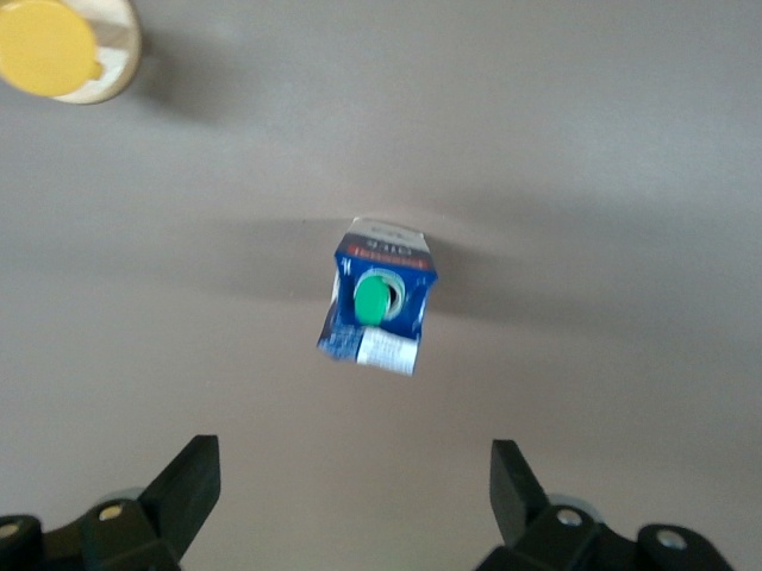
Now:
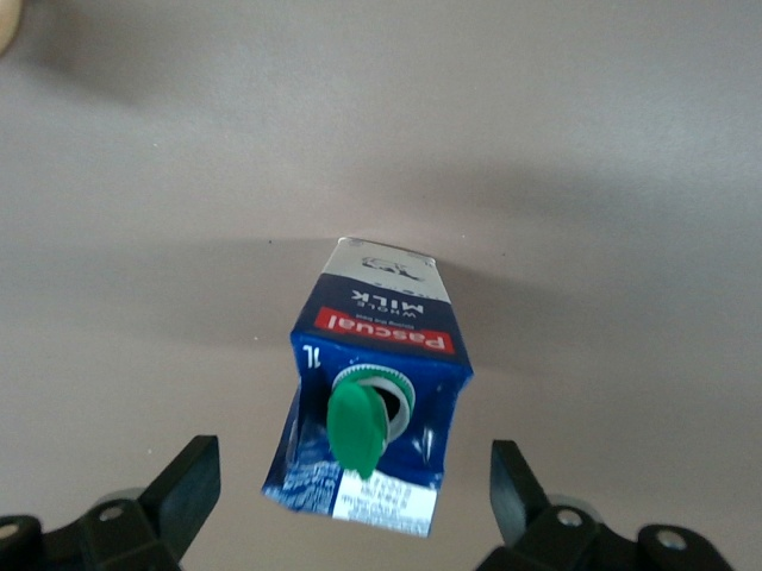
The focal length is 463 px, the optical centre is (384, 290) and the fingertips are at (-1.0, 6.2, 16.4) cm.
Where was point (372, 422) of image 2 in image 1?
[381, 296]
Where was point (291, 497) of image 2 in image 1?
[334, 349]
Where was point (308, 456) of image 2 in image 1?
[344, 320]
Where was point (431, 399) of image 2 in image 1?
[415, 292]
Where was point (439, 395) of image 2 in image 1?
[419, 289]
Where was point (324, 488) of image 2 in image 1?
[353, 342]
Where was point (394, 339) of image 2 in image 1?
[393, 261]
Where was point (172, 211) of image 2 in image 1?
[233, 198]
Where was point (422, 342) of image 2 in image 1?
[409, 263]
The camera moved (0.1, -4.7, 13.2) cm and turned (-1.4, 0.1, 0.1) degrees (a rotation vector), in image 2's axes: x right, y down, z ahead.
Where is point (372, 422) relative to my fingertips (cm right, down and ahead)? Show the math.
In image 1: (381, 296)
Lens distortion: small
Without the rotation = (381, 296) rotated by (1.4, -0.1, -0.1) degrees = (380, 285)
Parallax in y = 285 - 422 = -137 px
Pixels from centre = 285 - 290 = -5 px
Depth = (focal length * move down - pixels from centre * move ahead) / parallax = (463 * (-4.7) - (-5) * 13.2) / (-137) = (-2176.1 - (-66)) / (-137) = -2110.1 / (-137) = 15.4 cm
Right of the camera = (x - centre x) * depth / focal length = (372 - 384) * 15.4 / 463 = -0.4 cm
Down from the camera = (y - centre y) * depth / focal length = (422 - 290) * 15.4 / 463 = 4.4 cm
Offset = (right, down, depth) - fingertips = (-0.4, 4.4, 15.4) - (-1.0, 6.2, 16.4) = (0.6, -1.8, -1.0) cm
Would the fingertips close on that exact spot? no
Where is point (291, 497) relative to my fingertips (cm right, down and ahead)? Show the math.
In image 1: (334, 349)
Lens distortion: small
Without the rotation = (334, 349) rotated by (1.4, -0.1, -0.1) degrees = (333, 338)
Parallax in y = 338 - 497 = -159 px
Pixels from centre = 338 - 290 = 48 px
Depth = (focal length * move down - pixels from centre * move ahead) / parallax = (463 * (-4.7) - 48 * 13.2) / (-159) = (-2176.1 - 633.6) / (-159) = -2809.7 / (-159) = 17.7 cm
Right of the camera = (x - centre x) * depth / focal length = (291 - 384) * 17.7 / 463 = -3.6 cm
Down from the camera = (y - centre y) * depth / focal length = (497 - 290) * 17.7 / 463 = 7.9 cm
Offset = (right, down, depth) - fingertips = (-3.6, 7.9, 17.7) - (-1.0, 6.2, 16.4) = (-2.6, 1.7, 1.3) cm
Would the fingertips close on that exact spot? no
